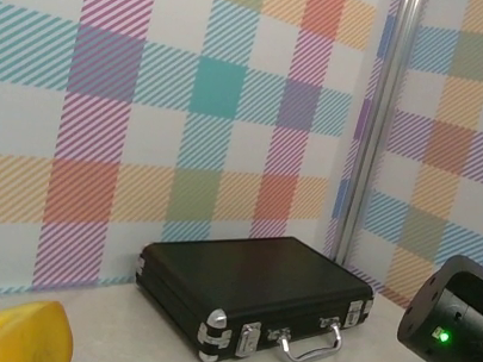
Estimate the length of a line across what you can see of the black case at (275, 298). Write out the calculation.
Physical size ≈ 31.0 cm
Edges: (155, 304), (372, 294)
Size in pixels = √((372 − 155)² + (304 − 294)²) = 217 px
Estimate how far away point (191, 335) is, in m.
0.543
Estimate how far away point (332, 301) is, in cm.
64.6
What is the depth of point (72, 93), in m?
0.590
